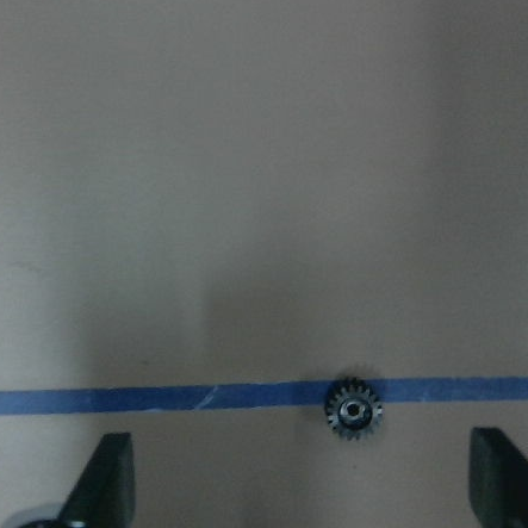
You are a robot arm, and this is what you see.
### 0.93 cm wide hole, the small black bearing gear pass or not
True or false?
False.

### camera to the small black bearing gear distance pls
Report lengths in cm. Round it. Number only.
22

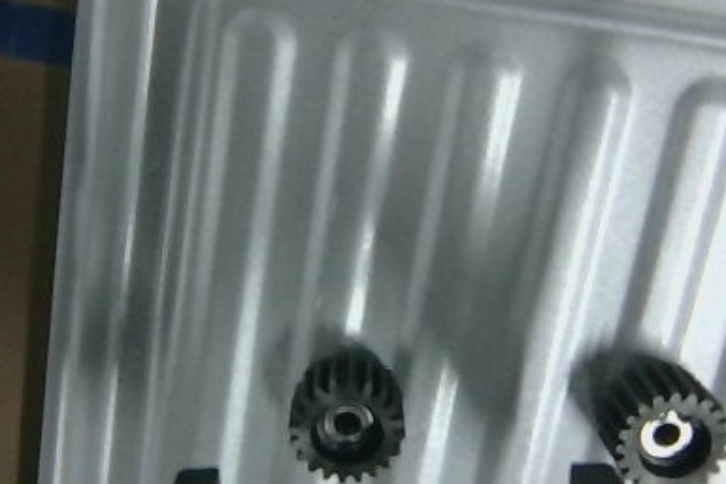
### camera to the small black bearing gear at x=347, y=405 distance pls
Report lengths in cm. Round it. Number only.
16

